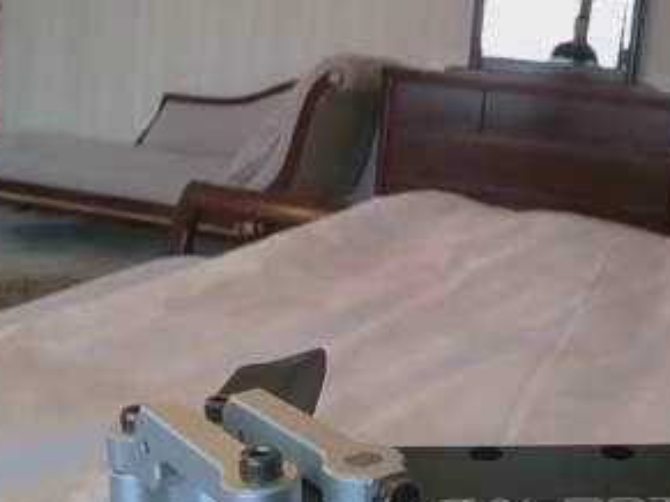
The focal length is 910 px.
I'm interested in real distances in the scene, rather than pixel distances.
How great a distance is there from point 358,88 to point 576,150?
81.1 centimetres

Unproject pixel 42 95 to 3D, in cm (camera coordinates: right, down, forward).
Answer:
(-133.3, -72.8, 440.0)

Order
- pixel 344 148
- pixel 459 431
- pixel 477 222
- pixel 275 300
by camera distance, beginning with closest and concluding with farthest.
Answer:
pixel 459 431, pixel 275 300, pixel 477 222, pixel 344 148

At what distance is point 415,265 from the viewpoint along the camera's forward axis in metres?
1.270

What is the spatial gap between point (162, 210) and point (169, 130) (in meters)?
0.789

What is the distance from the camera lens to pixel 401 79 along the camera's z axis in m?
3.338

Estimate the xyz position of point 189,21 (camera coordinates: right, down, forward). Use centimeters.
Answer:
(-63.5, -101.7, 408.5)

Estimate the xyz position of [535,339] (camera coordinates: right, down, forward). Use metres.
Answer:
(0.207, 0.092, 0.936)

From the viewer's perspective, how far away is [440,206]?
1725 mm

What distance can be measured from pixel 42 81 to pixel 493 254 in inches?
138.38

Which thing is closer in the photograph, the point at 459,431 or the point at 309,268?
the point at 459,431

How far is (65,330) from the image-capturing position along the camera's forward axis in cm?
84.2

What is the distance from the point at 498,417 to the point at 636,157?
2538 mm

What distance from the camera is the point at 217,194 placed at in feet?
6.700

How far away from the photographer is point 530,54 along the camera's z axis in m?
3.563

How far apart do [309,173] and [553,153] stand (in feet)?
2.898

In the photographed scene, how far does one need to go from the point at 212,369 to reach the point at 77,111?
3770 mm

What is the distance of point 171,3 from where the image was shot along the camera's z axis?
4.101m

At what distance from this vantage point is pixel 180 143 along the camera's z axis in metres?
4.062

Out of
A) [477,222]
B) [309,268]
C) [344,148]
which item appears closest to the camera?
[309,268]

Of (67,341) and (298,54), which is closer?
(67,341)

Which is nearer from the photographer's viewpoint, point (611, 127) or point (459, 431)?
point (459, 431)

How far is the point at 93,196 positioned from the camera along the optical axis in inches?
138.16
